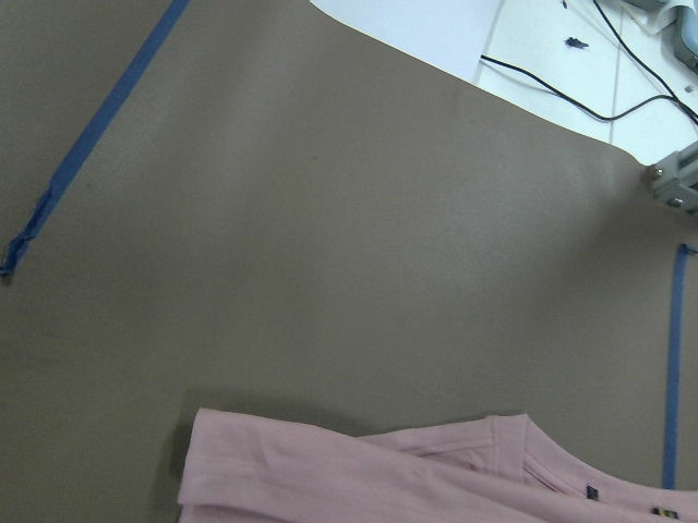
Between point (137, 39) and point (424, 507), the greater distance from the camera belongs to point (137, 39).
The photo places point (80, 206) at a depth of 10.7 inches.
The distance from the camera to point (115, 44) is 12.3 inches.
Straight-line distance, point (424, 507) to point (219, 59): 11.6 inches.
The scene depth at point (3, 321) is 9.5 inches.
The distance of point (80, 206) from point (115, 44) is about 4.4 inches.
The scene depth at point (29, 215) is 10.3 inches.
